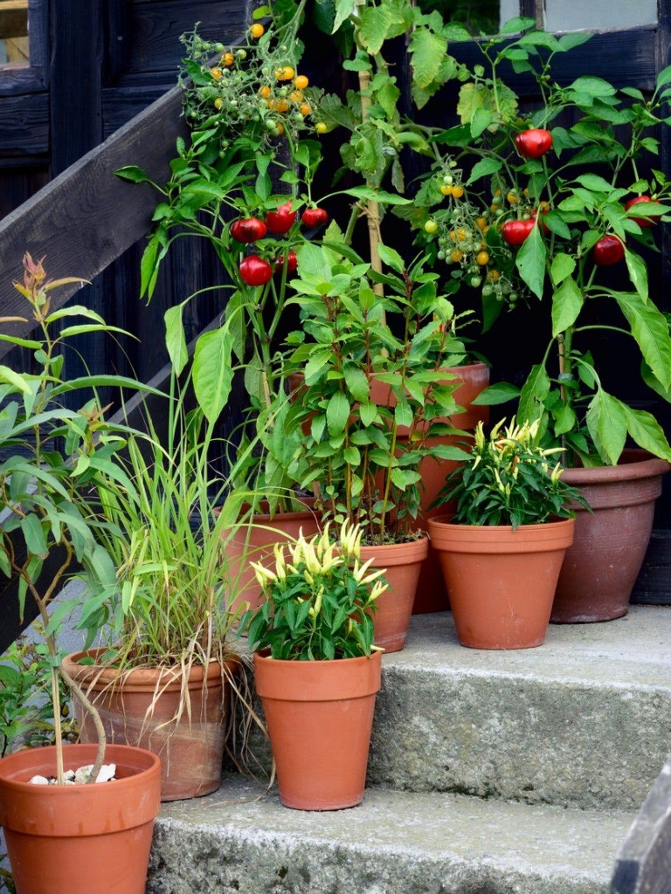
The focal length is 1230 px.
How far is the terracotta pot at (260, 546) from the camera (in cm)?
267.8
